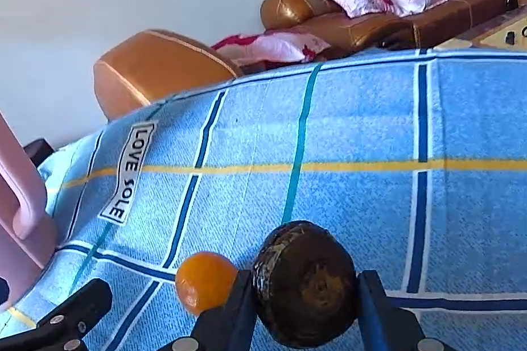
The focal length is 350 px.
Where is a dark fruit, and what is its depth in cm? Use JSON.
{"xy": [305, 292], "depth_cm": 10.4}
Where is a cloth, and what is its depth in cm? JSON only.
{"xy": [470, 138], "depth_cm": 18.2}
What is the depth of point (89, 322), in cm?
12.4
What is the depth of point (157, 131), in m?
0.277
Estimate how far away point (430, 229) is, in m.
0.174
